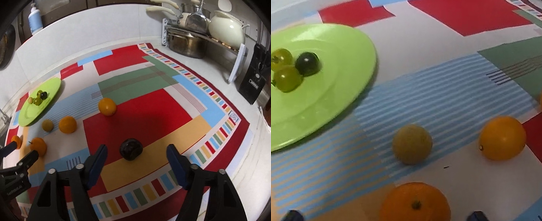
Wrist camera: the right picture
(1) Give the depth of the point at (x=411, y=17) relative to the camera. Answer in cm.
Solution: Maybe 34.5cm.
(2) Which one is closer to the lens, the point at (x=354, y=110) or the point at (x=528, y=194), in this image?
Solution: The point at (x=528, y=194) sits closer.
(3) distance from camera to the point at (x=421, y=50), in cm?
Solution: Its depth is about 27.5cm.
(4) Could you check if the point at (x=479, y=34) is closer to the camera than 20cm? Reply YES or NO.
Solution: NO.
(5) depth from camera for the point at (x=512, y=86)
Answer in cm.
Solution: Maybe 23.1cm.
